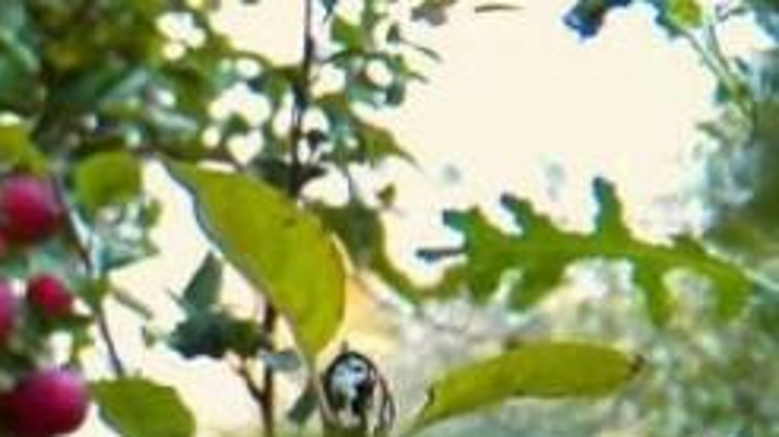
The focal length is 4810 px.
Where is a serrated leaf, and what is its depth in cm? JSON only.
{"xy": [568, 248], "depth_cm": 125.9}
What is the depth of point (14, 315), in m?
3.00
